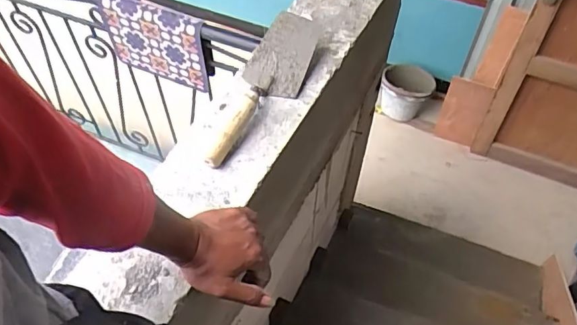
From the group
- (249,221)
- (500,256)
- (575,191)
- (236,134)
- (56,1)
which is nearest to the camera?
(249,221)

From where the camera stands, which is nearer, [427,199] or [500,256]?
[500,256]

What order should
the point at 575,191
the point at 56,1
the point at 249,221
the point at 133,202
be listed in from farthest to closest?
1. the point at 575,191
2. the point at 56,1
3. the point at 249,221
4. the point at 133,202

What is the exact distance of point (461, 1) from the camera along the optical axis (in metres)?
2.12

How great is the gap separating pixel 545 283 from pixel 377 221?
2.287 ft

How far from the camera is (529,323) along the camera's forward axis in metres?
1.72

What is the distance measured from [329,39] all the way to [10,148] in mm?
628

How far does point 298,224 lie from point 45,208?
0.88 m

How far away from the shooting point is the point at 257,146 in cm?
73.3

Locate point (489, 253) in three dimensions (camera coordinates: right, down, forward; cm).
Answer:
(84.2, 38.1, 206.1)

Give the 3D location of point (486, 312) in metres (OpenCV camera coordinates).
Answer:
(0.704, 0.532, 1.751)

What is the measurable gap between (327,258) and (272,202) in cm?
92.8

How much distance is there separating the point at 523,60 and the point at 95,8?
1.65 metres

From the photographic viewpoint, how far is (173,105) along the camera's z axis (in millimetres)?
1871

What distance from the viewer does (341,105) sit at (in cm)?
91.2

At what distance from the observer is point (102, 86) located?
2.00 m

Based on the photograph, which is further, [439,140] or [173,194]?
[439,140]

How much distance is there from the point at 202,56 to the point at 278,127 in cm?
95.1

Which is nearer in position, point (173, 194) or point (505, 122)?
point (173, 194)

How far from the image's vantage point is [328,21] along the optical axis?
0.87m

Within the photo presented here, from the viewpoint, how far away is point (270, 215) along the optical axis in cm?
77.0

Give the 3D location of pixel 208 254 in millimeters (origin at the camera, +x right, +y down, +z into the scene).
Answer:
(-94, 109, 604)

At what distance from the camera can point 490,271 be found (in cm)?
202.6
